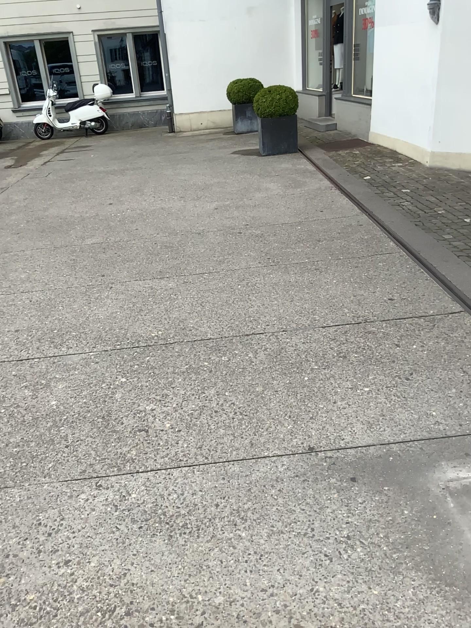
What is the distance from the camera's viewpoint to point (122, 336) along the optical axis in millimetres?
3369

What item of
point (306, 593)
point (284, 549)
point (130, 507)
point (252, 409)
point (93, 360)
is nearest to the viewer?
point (306, 593)

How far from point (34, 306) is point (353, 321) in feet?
7.67

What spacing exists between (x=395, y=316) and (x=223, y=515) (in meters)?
1.84

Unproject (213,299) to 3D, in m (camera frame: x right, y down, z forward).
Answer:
(-0.15, -0.06, 3.76)

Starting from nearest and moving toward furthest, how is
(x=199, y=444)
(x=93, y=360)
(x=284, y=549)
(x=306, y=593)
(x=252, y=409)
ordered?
(x=306, y=593) < (x=284, y=549) < (x=199, y=444) < (x=252, y=409) < (x=93, y=360)

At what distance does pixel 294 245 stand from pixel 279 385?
211cm

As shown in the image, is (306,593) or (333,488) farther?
(333,488)

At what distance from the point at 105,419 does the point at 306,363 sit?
1.12 metres

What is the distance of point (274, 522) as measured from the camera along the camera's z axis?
1.93 m

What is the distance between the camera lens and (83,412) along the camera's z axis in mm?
2656

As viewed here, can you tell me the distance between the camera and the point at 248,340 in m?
3.18

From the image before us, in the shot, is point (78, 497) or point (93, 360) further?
point (93, 360)

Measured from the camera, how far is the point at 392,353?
9.53 ft

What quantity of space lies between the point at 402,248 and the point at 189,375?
237 cm

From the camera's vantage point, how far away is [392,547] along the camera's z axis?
5.87 feet

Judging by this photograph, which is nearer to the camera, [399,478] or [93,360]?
[399,478]

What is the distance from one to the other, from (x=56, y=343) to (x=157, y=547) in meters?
1.83

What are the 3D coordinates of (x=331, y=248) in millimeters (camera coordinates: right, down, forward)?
(830, -509, 4465)

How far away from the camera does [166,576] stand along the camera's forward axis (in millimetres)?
1762

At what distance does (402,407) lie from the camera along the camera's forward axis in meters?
2.47

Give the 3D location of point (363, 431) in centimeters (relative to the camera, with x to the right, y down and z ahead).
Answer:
(58, 56, 234)

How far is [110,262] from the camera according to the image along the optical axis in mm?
4633
